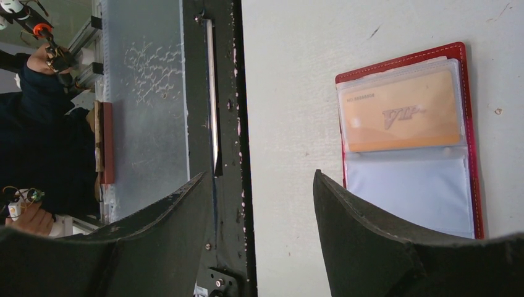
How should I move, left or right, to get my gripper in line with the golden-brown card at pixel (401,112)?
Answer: right
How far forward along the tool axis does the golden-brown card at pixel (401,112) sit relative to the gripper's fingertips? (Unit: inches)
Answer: roughly 3.1 inches
